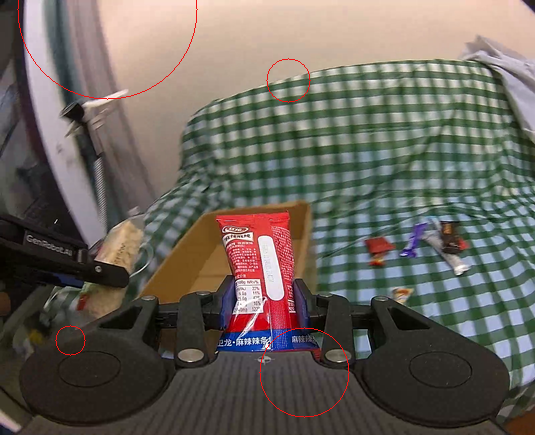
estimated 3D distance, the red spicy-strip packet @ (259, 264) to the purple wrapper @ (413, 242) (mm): 487
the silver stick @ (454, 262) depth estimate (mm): 413
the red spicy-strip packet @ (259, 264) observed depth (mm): 142
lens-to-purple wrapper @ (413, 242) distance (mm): 493
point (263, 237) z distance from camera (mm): 161
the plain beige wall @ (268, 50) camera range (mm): 765
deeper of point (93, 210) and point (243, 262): point (93, 210)
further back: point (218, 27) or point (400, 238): point (218, 27)
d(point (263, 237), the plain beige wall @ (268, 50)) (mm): 886
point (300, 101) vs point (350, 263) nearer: point (350, 263)
